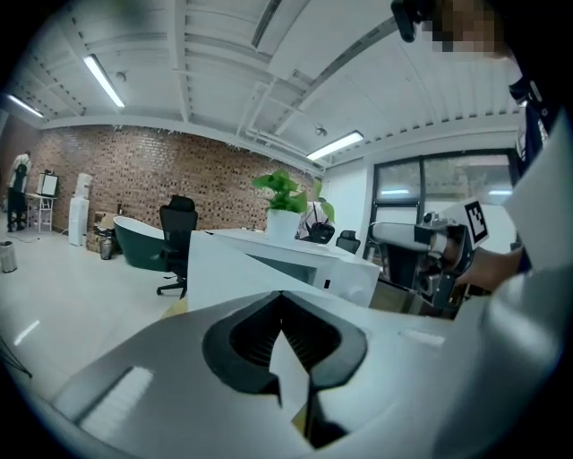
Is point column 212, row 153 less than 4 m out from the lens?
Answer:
Yes
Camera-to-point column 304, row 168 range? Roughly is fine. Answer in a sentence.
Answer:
It's 3.1 m away.
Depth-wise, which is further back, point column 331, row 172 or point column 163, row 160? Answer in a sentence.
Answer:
I think point column 331, row 172.
